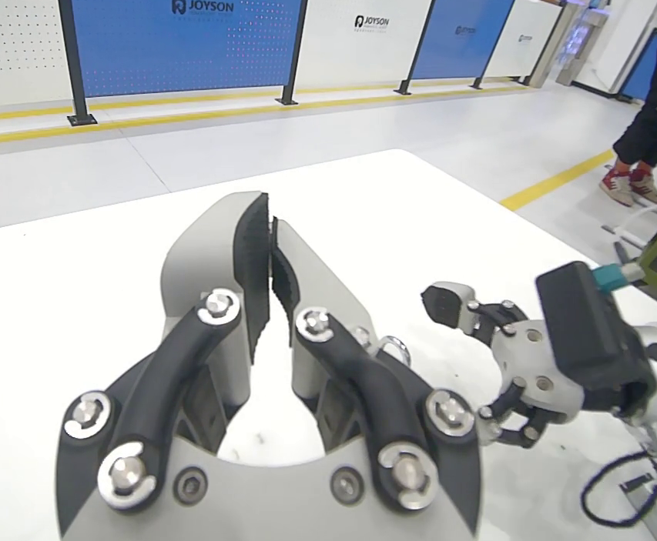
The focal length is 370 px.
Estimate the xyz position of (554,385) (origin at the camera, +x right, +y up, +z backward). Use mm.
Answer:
(164, -83, -292)

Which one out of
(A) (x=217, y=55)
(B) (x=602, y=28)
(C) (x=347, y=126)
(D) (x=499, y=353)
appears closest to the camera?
(D) (x=499, y=353)

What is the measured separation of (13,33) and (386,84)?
9.874 ft

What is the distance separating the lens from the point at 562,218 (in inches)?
91.81

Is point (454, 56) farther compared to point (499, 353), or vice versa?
point (454, 56)

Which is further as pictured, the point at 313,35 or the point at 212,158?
the point at 313,35

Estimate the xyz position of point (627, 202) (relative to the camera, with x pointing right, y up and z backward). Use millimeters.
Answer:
(2120, 479, -2734)

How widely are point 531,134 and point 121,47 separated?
3.330 meters

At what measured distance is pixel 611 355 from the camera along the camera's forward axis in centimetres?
20.5

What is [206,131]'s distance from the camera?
1977mm

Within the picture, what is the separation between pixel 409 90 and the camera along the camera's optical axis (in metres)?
3.573

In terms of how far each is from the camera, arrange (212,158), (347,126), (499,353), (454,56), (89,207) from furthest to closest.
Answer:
(454,56)
(347,126)
(212,158)
(89,207)
(499,353)

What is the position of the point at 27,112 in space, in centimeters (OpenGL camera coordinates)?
(-158.7, 82.2, -165.0)

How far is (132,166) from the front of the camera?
62.28 inches

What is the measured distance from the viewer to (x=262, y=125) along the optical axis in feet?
7.211

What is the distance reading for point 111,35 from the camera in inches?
64.11

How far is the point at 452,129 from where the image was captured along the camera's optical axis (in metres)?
2.945

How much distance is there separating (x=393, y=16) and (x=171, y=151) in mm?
2329

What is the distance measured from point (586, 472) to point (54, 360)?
50.7cm

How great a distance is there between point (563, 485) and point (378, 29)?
131.31 inches

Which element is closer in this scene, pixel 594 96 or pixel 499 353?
pixel 499 353

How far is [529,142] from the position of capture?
3.150 metres

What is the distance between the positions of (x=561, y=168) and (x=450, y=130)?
0.873 meters
